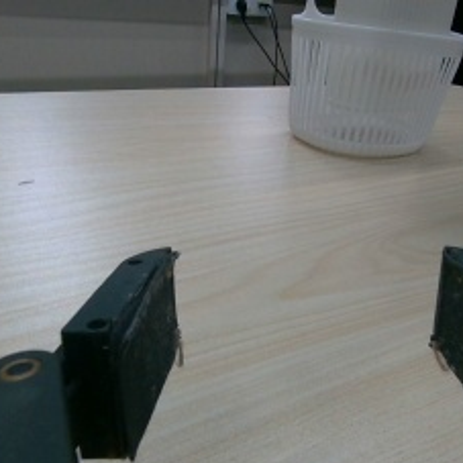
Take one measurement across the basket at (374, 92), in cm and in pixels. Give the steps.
Real size ≈ 12.5 cm
Edge pixels: (290, 78), (451, 78)
Apparent size = 451 − 290 = 161 px
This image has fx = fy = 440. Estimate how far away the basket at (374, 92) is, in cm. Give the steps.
Depth = focal length × real size / apparent size = 440 × 12.5 / 161 = 34.2 cm
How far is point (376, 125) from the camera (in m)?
0.34
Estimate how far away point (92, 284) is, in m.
0.20
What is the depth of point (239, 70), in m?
1.66
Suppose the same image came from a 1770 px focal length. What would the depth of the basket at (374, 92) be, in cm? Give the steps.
Depth = focal length × real size / apparent size = 1770 × 12.5 / 161 = 137.4 cm
